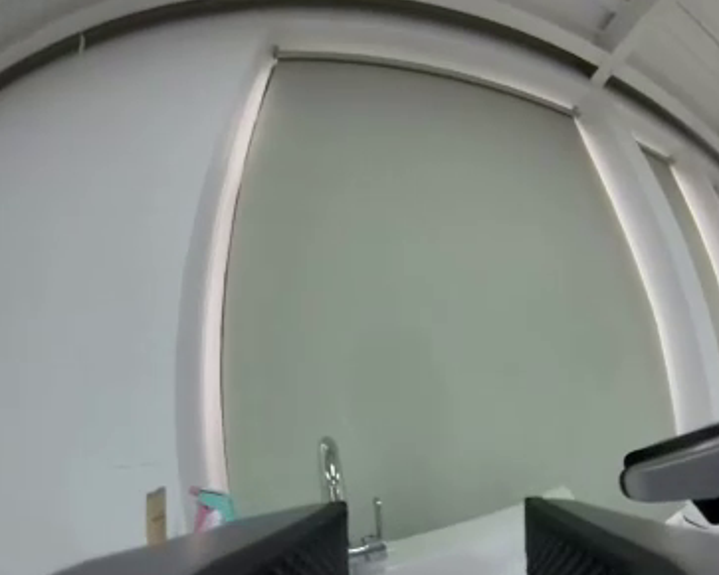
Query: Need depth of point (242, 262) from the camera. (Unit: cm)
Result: Looks like 84.4 cm.
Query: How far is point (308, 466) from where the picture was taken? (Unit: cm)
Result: Close to 61.5 cm.
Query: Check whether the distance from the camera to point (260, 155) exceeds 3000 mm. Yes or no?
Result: no
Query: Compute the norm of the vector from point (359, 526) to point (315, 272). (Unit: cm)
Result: About 65.5 cm, straight-line.
